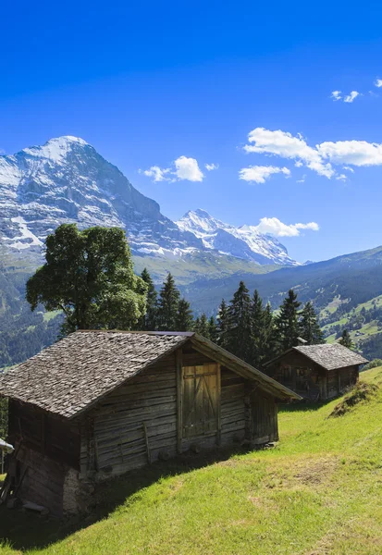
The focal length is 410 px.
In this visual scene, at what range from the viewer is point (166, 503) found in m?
14.0

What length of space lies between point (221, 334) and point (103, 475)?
5080 cm

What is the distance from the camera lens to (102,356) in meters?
19.6

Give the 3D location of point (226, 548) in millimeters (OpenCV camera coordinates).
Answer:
(923, 7107, 10680)

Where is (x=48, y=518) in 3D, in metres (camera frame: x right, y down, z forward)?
(-6.01, 10.16, 17.14)

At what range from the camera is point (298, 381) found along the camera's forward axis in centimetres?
5028

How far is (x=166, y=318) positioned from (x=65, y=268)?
31.1 m

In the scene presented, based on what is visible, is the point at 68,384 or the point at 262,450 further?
the point at 262,450

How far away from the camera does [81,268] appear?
108ft

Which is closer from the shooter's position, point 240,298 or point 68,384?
point 68,384

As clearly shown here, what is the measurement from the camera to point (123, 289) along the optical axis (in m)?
33.6

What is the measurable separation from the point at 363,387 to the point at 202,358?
1914 cm

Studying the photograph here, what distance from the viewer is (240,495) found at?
13.8m

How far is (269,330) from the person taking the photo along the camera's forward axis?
65.9 m

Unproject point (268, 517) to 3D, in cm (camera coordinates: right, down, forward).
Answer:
(227, 702, 1189)

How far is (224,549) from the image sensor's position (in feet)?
34.9

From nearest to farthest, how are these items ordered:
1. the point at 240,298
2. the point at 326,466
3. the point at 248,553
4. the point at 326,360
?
the point at 248,553 < the point at 326,466 < the point at 326,360 < the point at 240,298

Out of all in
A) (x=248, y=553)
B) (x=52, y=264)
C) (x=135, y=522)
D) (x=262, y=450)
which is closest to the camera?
(x=248, y=553)

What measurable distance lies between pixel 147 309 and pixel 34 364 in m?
38.6

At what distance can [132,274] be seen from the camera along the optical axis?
35219 mm

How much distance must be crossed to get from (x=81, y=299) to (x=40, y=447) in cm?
1491

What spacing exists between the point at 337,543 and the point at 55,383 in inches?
517

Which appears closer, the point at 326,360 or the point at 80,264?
the point at 80,264
